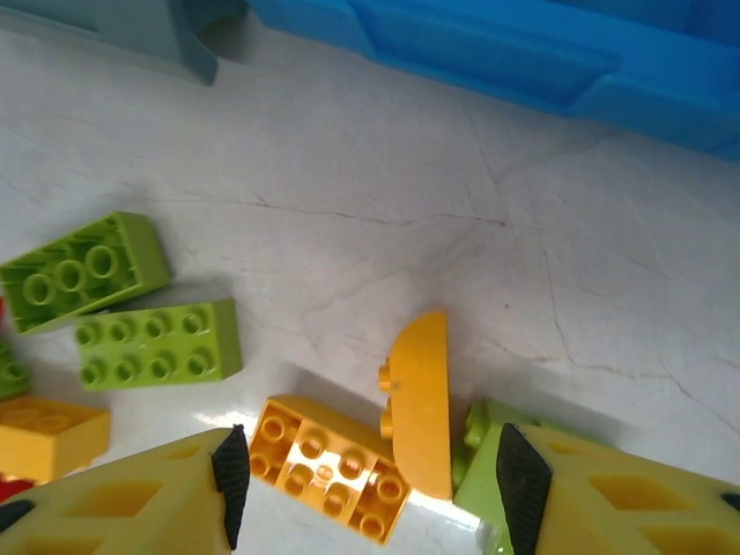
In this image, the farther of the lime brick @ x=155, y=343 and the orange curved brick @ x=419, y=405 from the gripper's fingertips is the lime brick.
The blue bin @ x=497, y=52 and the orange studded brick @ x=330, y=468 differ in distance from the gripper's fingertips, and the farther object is the blue bin.
